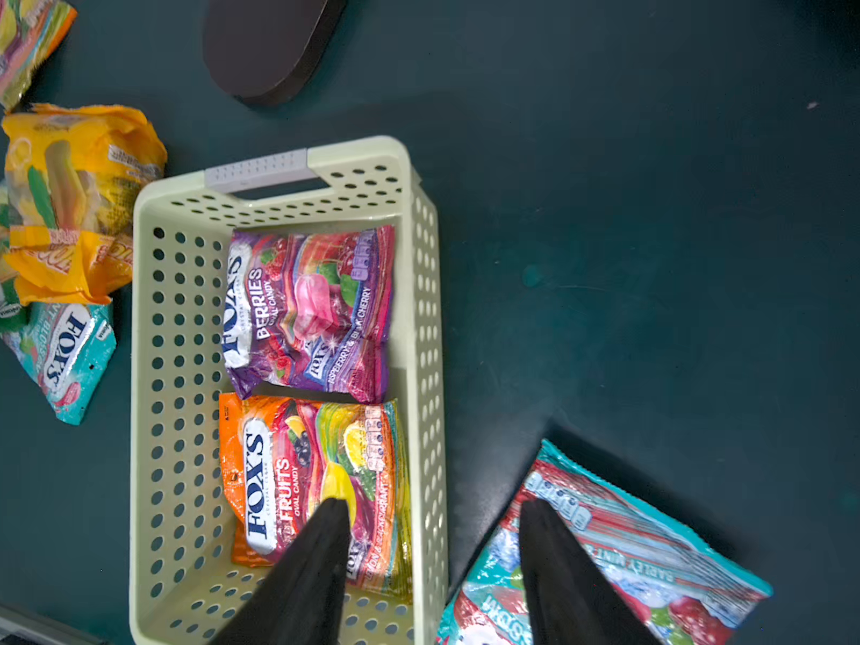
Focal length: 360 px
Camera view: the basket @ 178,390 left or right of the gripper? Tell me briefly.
Looks like left.

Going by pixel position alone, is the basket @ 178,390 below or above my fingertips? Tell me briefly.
In the image, the basket @ 178,390 is above the fingertips.

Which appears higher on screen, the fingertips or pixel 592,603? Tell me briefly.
The fingertips are higher in the photo.

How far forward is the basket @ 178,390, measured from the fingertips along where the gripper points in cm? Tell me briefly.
I'd say 15.7 cm.

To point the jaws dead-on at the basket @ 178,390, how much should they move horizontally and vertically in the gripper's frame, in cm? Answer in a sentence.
The gripper should go 19.1 cm to the left and 8.3 cm down.

